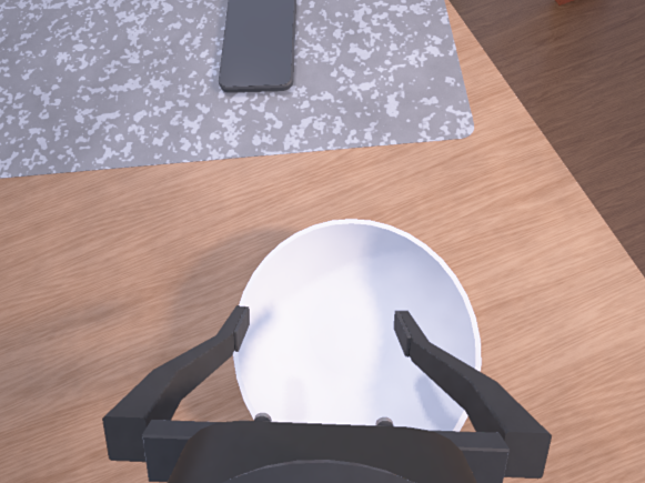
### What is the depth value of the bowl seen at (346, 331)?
23.6 centimetres

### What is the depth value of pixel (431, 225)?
25.5 centimetres

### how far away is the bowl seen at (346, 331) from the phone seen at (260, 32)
29.6 centimetres

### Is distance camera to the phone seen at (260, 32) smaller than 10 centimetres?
No

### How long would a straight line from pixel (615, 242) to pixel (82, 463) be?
43.3 centimetres

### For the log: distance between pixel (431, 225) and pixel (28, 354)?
34.2 centimetres

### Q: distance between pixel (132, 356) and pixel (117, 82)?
26.7 centimetres

